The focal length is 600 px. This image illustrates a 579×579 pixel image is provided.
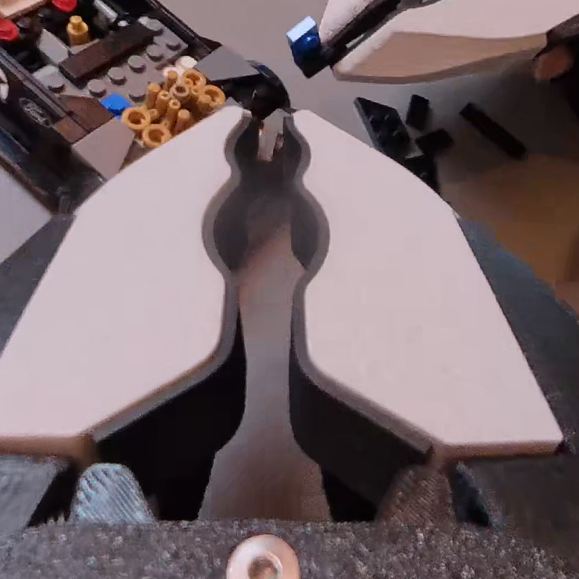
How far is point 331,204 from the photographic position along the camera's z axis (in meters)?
0.097

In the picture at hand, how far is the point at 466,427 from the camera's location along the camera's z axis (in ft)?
0.230

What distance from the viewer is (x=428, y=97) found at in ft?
0.821

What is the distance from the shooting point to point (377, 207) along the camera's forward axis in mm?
97

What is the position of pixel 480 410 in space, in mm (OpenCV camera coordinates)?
(21, 12, 71)

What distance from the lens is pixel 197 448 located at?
0.077 m

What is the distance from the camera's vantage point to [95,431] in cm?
6.8

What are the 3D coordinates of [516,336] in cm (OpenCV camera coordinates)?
(2.8, 0.5, 7.9)

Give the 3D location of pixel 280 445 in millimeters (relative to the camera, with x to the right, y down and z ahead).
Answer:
(-3, 39, 175)

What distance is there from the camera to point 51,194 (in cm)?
17.0

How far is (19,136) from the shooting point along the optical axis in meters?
0.170

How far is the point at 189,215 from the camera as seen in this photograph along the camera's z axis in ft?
0.308
